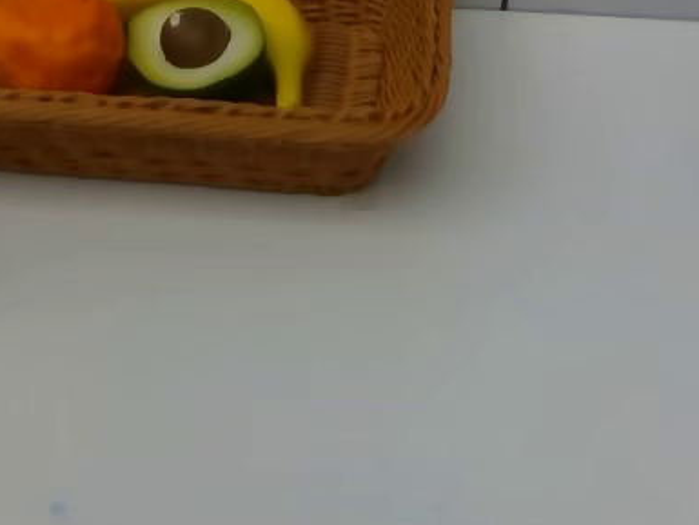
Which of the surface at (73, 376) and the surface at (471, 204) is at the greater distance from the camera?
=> the surface at (471, 204)
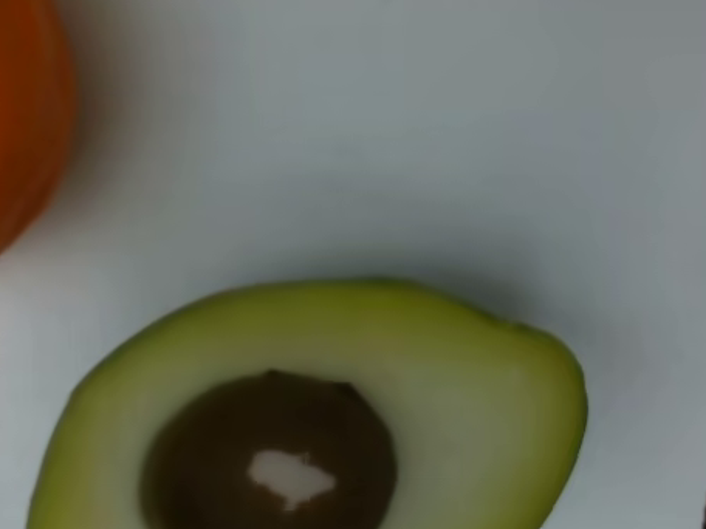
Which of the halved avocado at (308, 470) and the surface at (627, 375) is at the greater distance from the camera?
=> the surface at (627, 375)
